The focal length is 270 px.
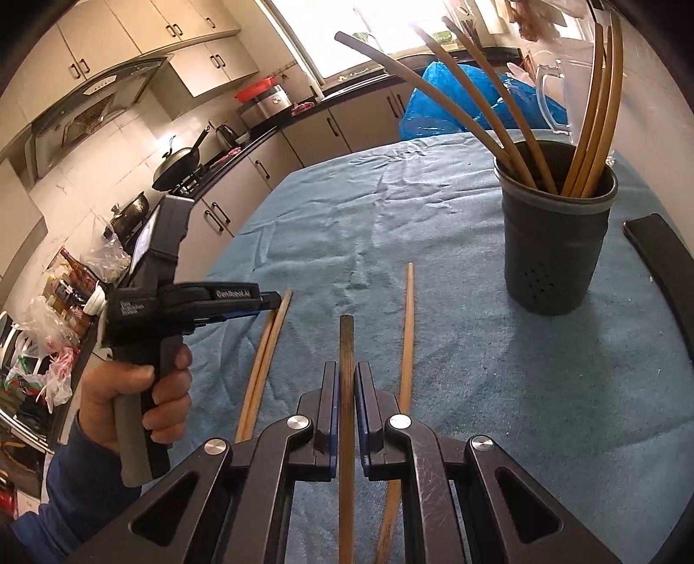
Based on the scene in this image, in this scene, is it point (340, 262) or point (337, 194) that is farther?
point (337, 194)

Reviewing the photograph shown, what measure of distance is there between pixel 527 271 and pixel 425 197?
7.48 inches

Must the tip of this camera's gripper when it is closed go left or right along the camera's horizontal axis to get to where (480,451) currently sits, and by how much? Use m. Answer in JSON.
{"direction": "right", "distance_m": 0.036}

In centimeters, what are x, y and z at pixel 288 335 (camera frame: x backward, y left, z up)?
(-25.3, 5.2, -3.3)

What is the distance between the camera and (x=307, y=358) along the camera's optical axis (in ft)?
0.739

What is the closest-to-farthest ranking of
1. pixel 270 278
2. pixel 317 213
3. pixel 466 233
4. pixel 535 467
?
pixel 535 467 < pixel 466 233 < pixel 270 278 < pixel 317 213

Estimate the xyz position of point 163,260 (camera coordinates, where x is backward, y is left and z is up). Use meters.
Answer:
(-0.153, 0.123, 0.028)

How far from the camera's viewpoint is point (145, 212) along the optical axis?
3.024ft

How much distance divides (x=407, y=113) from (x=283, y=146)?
112.5 cm

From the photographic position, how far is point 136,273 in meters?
0.149

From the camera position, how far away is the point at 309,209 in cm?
40.7

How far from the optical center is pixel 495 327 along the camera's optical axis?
168 mm

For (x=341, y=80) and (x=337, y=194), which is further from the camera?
(x=341, y=80)

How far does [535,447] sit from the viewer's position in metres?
0.107

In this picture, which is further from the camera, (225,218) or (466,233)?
(225,218)

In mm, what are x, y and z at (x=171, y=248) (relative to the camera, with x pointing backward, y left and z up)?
(-159, 121, 37)

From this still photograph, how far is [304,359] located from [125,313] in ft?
0.492

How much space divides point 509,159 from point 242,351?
0.287m

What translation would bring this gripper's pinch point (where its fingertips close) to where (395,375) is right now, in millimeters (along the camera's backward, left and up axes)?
(-53, -37, -16)

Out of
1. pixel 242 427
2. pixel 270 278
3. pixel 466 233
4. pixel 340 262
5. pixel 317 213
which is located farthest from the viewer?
pixel 317 213

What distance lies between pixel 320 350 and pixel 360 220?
17.8 centimetres

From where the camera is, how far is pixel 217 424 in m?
0.218

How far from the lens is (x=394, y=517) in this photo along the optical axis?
0.387 feet

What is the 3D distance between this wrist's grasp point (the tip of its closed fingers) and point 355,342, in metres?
0.086

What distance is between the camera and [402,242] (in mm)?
264

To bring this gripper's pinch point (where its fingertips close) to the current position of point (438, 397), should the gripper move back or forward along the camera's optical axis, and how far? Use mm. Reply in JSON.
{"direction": "forward", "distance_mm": 29}

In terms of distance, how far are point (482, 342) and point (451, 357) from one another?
0.083ft
